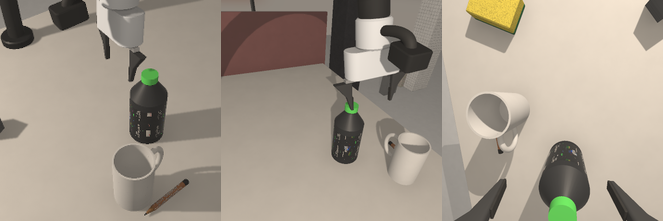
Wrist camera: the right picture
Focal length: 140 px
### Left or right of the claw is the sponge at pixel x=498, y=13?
From what I can see, left.

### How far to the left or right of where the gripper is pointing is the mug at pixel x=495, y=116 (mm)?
Around 114 mm to the left.

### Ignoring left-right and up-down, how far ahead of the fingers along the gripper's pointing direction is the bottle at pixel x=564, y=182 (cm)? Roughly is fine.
About 6 cm.

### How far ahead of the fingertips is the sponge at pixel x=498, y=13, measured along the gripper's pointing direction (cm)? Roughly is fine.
20 cm or so.

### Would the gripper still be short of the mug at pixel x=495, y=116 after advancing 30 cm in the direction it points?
No.

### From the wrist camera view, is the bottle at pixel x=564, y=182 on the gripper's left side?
No.

